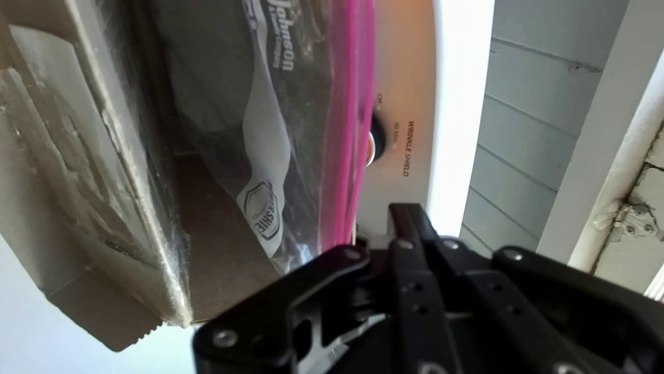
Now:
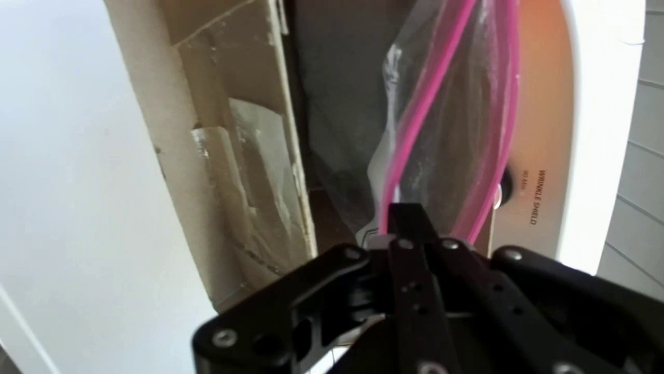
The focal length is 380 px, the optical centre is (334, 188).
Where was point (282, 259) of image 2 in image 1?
[119, 232]
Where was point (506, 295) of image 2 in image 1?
on the gripper
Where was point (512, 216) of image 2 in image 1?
[387, 170]
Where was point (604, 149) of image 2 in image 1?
[464, 98]
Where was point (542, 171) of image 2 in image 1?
[411, 122]
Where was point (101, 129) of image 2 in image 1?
out of view
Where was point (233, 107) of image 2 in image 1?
[17, 38]
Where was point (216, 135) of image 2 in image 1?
[9, 80]
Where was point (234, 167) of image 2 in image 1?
[40, 121]
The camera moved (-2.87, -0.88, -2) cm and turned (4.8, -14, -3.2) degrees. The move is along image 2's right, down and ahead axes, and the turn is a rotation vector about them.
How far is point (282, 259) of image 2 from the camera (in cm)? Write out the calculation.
In image 1: (119, 232)
Lens distortion: small
With the camera's turn undone = (119, 232) rotated by (-4.8, 14, 3.2) degrees = (224, 250)
Shift in x = 224 - 282 = -58 px
Pixels from centre = 224 - 334 = -110 px
Depth = (focal length * move right - pixels from centre * move ahead) / shift = (380 * (-2.87) - (-110) * (-2)) / (-58) = (-1090.6 - 220) / (-58) = -1310.6 / (-58) = 22.6 cm
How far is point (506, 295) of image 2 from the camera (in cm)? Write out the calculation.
In image 1: it moves with the camera, so can't triangulate
Estimated depth: about 9.4 cm
